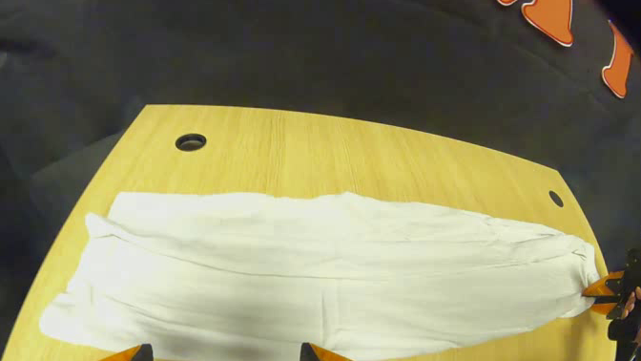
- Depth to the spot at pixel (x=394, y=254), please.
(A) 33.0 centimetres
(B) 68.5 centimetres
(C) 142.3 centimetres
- (A)
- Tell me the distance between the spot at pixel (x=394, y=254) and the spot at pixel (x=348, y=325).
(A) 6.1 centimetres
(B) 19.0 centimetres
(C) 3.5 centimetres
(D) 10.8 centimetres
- (D)
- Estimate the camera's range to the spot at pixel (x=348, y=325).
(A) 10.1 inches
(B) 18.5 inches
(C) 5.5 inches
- (A)
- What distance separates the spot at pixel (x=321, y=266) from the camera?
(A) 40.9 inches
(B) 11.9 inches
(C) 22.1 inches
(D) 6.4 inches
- (B)
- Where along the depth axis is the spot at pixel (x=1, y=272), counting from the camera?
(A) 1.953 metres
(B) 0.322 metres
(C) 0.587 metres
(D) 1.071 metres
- (B)
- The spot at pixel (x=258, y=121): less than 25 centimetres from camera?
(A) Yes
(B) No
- (B)
